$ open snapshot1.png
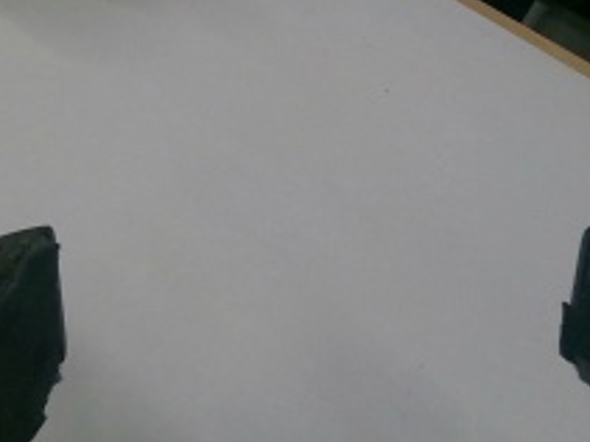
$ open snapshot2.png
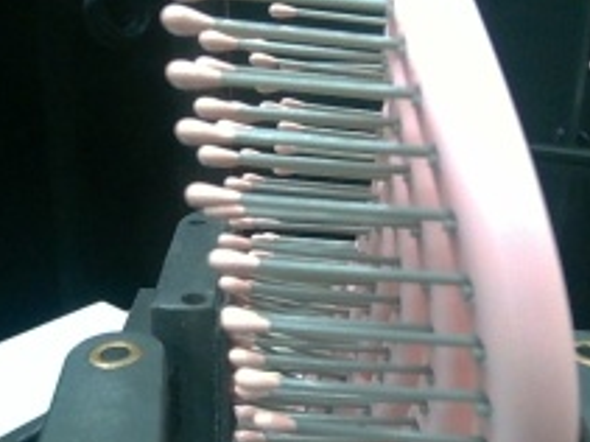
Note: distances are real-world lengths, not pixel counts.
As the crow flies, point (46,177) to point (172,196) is 0.346 m.
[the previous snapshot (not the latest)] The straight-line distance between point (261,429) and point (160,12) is 0.188 m.
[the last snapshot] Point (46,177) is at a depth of 1.245 m.
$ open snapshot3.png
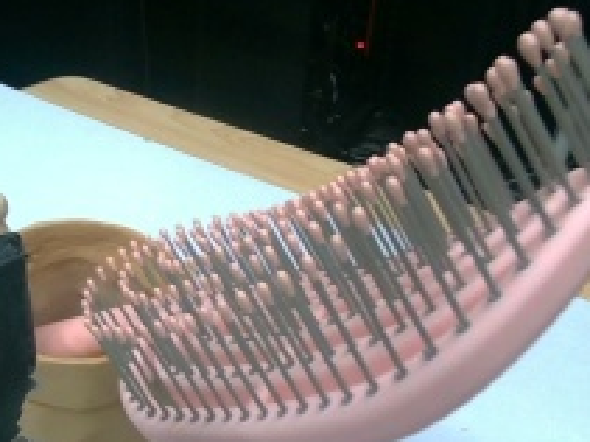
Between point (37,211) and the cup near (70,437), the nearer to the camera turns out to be the cup near (70,437).
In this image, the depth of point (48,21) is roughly 1.308 m.
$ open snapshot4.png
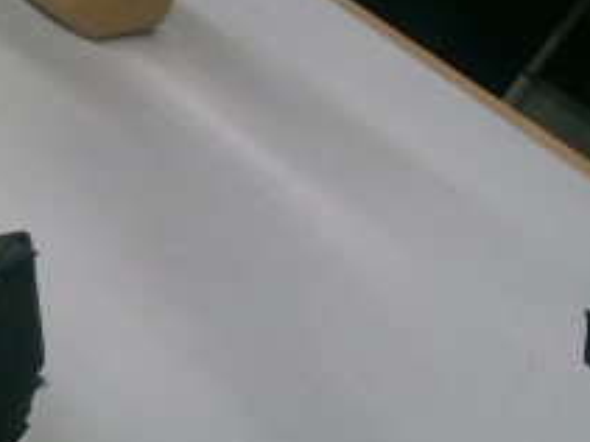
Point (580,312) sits 0.277 m from the camera.
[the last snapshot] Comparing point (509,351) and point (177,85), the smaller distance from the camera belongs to point (509,351).
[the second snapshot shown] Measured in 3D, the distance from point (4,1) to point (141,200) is 0.530 m.
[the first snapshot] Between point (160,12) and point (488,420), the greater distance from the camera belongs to point (160,12).
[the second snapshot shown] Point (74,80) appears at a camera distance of 1.253 m.
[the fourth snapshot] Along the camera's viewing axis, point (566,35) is 1.509 m out.
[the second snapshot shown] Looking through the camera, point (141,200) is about 1.451 m away.
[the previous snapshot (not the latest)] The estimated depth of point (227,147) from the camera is 0.493 m.
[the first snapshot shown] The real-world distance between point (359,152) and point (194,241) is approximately 0.087 m.
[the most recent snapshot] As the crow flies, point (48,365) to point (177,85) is 0.161 m.
